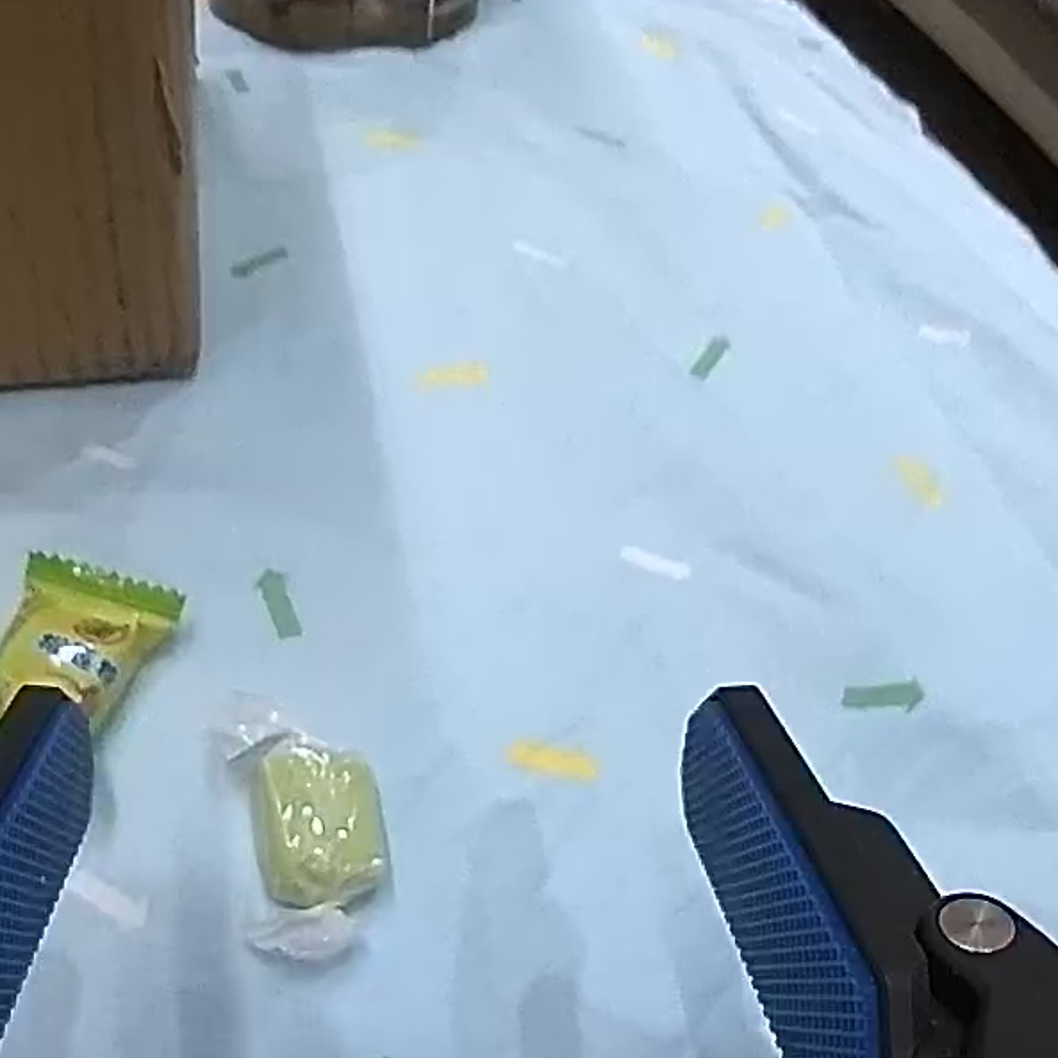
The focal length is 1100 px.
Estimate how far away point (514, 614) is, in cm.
19.6
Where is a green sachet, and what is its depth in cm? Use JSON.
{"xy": [79, 637], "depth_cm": 17.4}
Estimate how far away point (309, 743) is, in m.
0.166
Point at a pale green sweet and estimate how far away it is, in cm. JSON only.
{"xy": [316, 807], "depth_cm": 15.9}
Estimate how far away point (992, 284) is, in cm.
27.4
